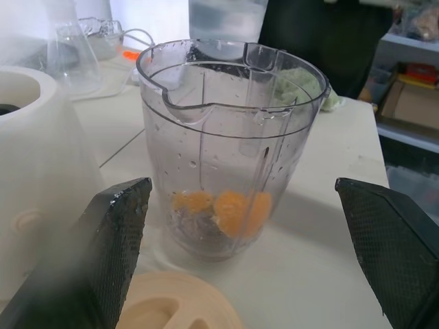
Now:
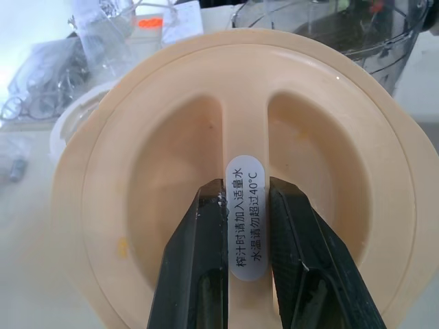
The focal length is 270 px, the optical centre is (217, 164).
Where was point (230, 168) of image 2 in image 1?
out of view
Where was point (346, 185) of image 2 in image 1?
hidden
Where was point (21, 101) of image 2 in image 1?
out of view
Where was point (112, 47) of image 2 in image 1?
[80, 61]
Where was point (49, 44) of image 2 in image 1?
[20, 37]
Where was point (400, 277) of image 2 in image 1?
out of view
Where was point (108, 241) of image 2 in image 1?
out of view
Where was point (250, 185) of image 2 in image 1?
out of view
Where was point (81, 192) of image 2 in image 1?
out of view
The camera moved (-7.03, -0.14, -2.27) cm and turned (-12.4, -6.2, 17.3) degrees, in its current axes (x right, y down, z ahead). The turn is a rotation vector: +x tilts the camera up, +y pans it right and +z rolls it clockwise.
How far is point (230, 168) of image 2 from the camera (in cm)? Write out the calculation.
Match in image 1: out of view, so can't triangulate
Estimated depth ≈ 8.9 cm
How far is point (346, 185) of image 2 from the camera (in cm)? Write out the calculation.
Match in image 1: hidden, so can't triangulate
Estimated depth ≈ 10.4 cm
